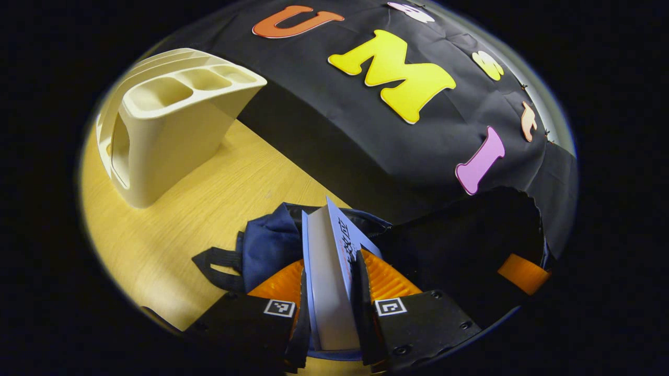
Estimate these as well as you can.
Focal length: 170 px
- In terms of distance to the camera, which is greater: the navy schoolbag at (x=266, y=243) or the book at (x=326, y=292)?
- the navy schoolbag
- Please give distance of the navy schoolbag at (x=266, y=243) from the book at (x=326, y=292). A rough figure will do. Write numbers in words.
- one hundred twenty-nine millimetres
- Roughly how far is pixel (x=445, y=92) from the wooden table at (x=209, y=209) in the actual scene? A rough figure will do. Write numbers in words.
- six hundred eighty-seven millimetres
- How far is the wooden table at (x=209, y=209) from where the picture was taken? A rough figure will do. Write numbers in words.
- one hundred eighty-six millimetres
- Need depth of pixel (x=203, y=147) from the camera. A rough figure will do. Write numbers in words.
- one hundred eighty-three millimetres
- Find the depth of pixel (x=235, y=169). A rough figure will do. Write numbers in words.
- two hundred eighty-six millimetres
